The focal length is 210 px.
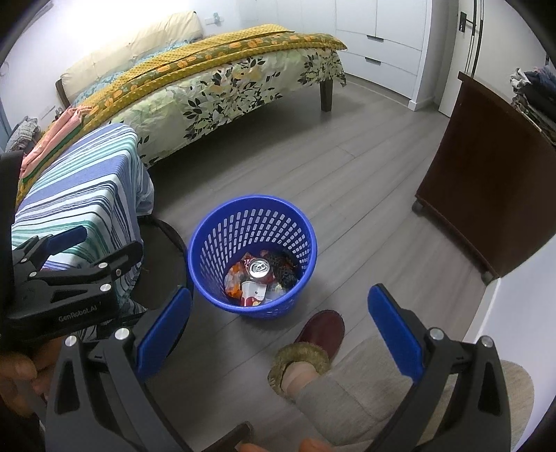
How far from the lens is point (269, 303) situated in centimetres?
34.6

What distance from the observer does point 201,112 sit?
0.692 m

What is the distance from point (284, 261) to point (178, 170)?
28.55 inches

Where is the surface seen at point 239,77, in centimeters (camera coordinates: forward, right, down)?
(68.2, -15.0, -60.3)

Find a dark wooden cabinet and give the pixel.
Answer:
[493, 173]

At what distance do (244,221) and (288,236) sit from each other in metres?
0.116

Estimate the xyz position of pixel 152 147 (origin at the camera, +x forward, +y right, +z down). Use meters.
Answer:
(0.650, -0.463, -0.305)

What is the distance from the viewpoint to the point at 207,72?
0.610 meters

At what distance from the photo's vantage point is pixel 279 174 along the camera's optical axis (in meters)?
0.873

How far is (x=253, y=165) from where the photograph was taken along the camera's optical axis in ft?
3.012

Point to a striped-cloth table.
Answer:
[80, 194]

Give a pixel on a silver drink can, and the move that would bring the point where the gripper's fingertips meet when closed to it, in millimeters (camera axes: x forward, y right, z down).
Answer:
(259, 267), offset (410, -49, 60)

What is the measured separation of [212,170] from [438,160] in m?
0.908

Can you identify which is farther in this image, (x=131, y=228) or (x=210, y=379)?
(x=210, y=379)

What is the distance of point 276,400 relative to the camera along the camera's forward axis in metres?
0.443

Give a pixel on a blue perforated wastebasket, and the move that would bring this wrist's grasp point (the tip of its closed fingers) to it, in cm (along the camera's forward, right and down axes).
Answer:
(252, 216), offset (39.0, -6.3, -7.0)

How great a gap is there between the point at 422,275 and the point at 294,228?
0.486 m

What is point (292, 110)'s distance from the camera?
1186 millimetres

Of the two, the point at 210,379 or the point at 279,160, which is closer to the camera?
the point at 210,379

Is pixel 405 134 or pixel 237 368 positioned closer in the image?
pixel 237 368

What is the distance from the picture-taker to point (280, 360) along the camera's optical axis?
1.418 ft
